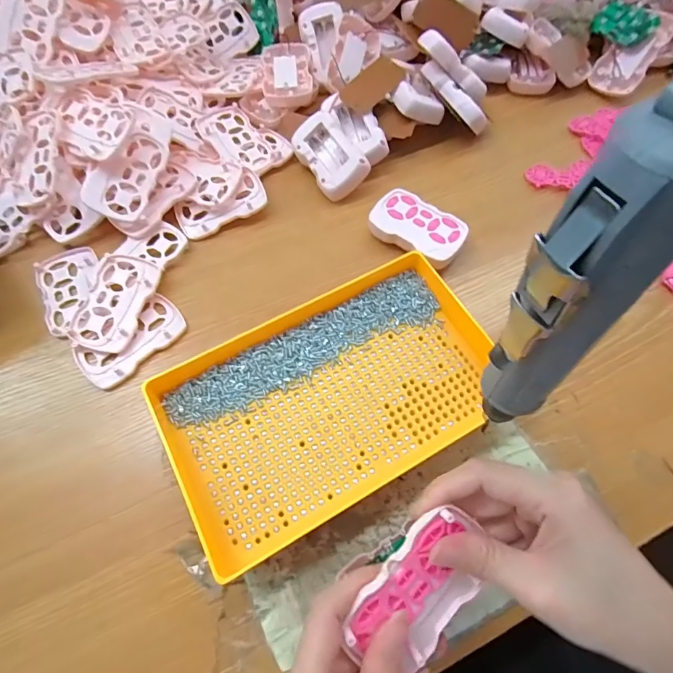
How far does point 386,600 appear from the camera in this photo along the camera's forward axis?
207 millimetres

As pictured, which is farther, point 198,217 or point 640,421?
point 198,217

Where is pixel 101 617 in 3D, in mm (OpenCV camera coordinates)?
(-155, 186, 280)

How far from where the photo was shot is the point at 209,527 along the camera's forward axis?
0.287m

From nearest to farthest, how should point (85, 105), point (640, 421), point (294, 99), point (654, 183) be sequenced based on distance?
point (654, 183), point (640, 421), point (85, 105), point (294, 99)

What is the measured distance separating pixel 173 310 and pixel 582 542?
334 millimetres

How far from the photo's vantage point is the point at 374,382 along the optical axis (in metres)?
0.336

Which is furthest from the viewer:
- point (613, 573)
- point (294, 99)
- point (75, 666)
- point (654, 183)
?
point (294, 99)

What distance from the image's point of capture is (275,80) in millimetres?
472

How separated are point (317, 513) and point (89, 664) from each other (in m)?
0.171

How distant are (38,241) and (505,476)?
0.460m

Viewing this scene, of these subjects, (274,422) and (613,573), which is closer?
(613,573)

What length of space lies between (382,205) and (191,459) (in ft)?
0.916

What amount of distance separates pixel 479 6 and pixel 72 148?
468 mm

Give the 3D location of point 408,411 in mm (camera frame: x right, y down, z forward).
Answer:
(56, 58, 326)

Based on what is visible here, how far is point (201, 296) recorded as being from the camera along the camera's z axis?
383mm

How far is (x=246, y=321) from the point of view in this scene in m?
0.381

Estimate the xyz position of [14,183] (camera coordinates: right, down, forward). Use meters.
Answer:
(-0.300, -0.142, 0.393)

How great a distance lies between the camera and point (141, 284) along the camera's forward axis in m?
0.371

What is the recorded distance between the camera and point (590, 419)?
0.336 m

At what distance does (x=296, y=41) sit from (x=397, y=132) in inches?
7.07

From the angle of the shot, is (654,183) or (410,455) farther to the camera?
(410,455)

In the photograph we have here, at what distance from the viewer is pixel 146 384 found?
305mm
